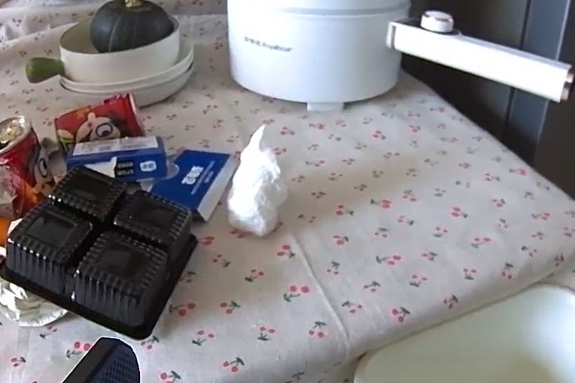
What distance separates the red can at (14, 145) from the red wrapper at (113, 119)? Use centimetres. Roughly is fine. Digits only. 12
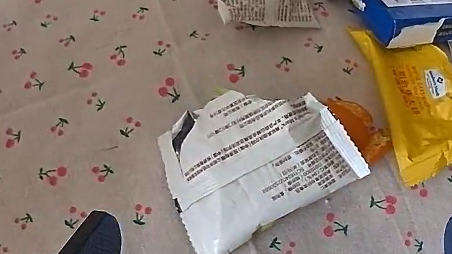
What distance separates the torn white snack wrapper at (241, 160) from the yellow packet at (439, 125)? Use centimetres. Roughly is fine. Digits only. 14
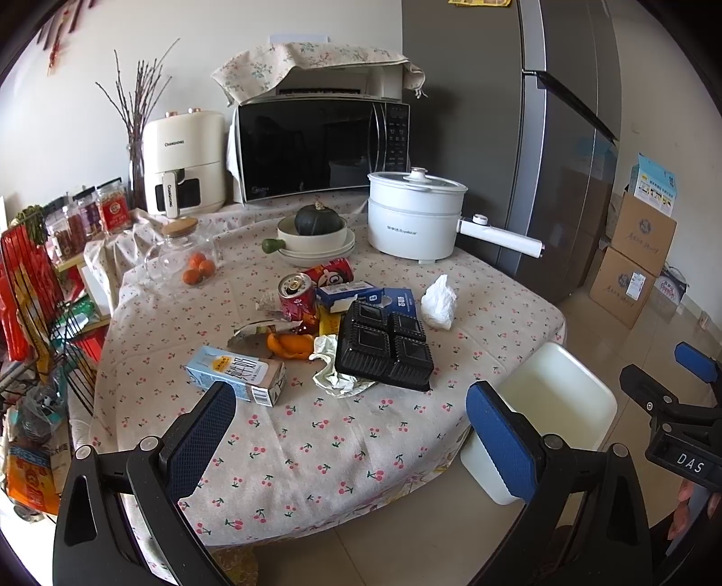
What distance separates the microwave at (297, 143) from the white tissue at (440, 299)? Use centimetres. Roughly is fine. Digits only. 48
